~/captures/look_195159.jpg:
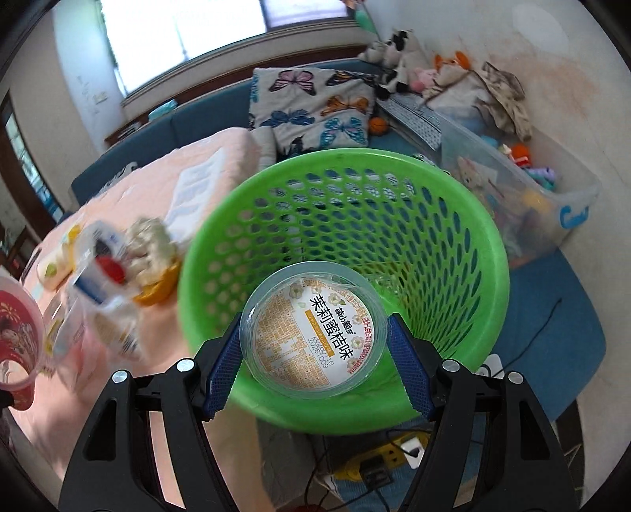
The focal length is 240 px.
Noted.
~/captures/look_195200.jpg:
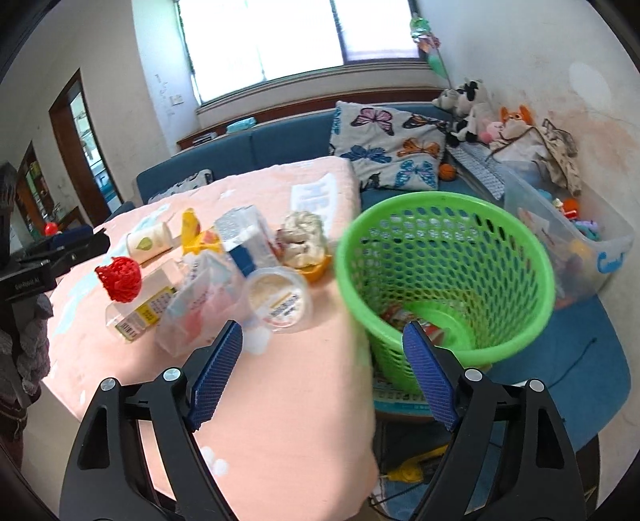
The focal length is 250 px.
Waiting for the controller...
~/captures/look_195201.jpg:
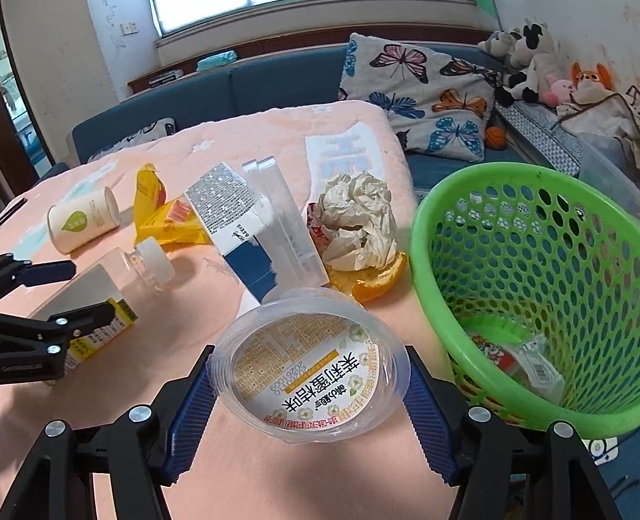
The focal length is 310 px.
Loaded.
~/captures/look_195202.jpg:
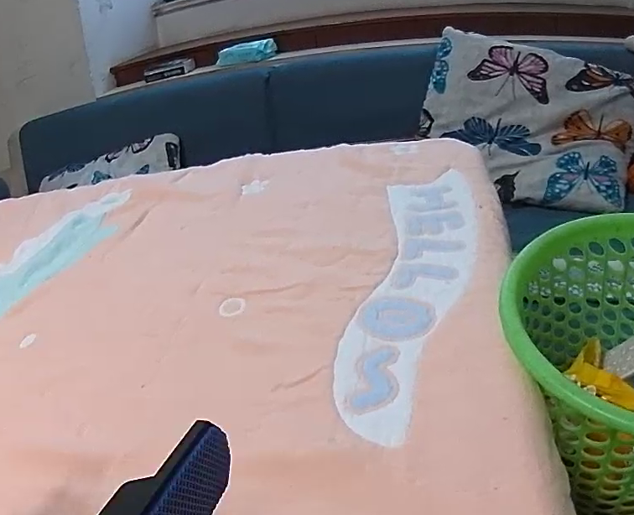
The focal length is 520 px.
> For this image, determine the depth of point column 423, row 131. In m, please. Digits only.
1.324
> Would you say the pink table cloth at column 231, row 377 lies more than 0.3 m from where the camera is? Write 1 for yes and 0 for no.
1
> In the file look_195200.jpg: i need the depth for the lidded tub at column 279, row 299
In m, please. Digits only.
0.230
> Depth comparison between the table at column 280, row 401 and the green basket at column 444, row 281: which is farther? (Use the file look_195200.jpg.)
green basket
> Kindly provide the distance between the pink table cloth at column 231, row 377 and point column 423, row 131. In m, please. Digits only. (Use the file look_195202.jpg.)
1.103
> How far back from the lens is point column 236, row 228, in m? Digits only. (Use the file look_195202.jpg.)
0.576
